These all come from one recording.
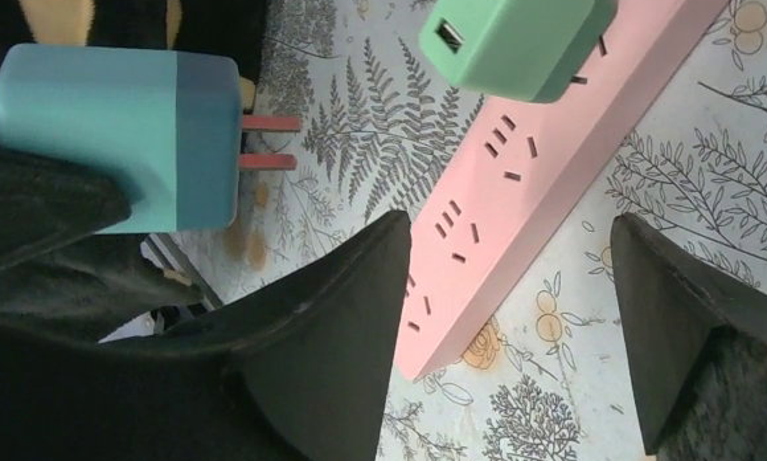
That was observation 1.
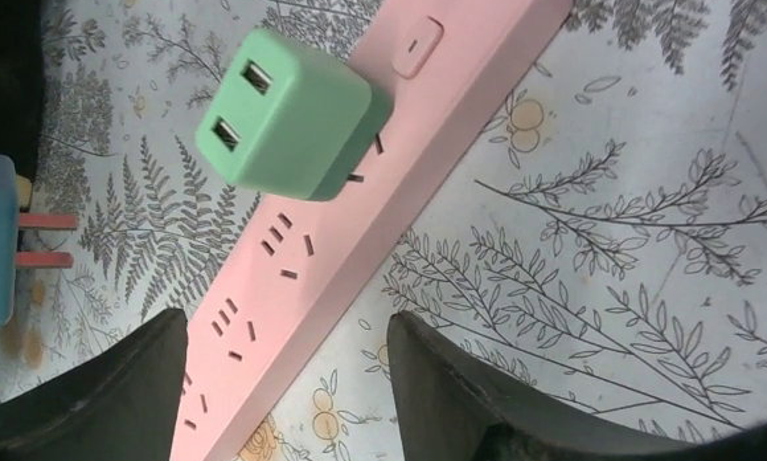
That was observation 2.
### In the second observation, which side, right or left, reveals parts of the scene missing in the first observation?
Right

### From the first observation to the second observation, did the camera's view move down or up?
Up

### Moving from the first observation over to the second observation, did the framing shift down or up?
Up

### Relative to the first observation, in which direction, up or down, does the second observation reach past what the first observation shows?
Up

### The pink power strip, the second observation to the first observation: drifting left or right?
Right

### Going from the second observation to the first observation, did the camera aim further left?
Yes

